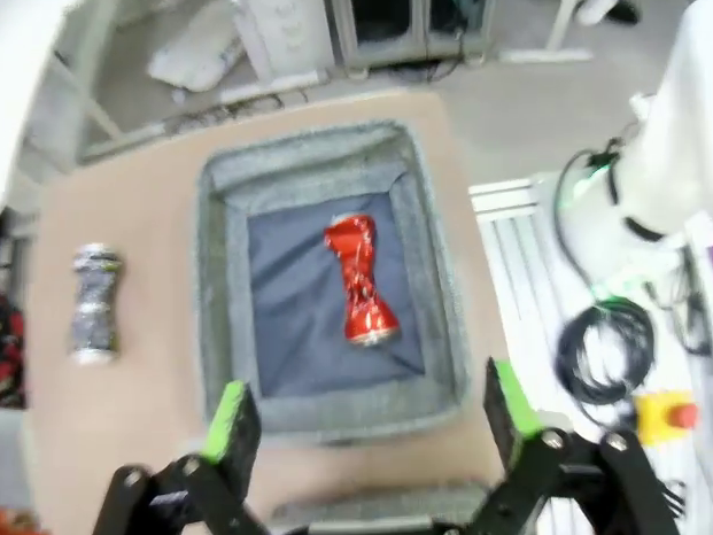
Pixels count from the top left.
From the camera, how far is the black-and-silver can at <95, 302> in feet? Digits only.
1.3
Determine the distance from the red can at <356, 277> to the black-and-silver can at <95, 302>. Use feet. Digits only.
1.0
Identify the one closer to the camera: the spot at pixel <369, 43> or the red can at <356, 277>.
red can at <356, 277>
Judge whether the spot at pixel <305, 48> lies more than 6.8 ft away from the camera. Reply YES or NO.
NO
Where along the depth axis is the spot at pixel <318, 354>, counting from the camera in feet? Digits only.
1.3
